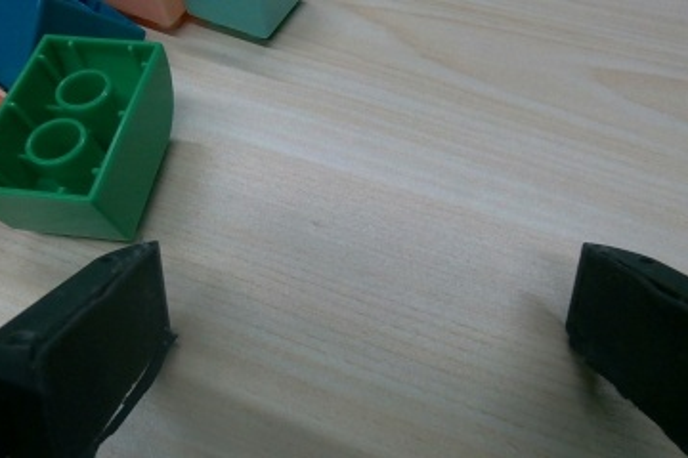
At what distance from the camera does the green toy brick at <58, 168> appear? Use a full sentence.
Answer: The green toy brick at <58, 168> has a depth from the camera of 3.7 inches.
How much length does the green toy brick at <58, 168> have? Use a full sentence.
Answer: The estimate for the length of the green toy brick at <58, 168> is 2.0 inches.
